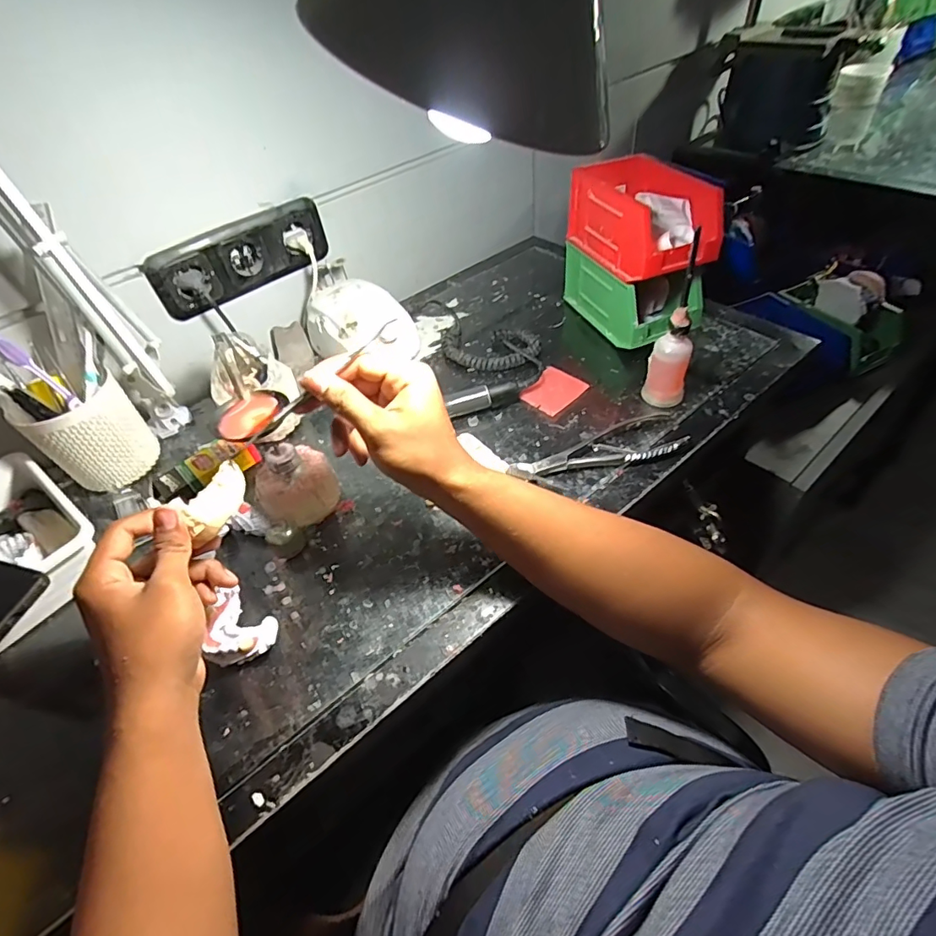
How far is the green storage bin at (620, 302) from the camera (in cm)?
65.8
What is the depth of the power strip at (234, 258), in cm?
62.6
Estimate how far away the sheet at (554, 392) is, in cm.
59.5
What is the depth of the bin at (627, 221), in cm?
59.6
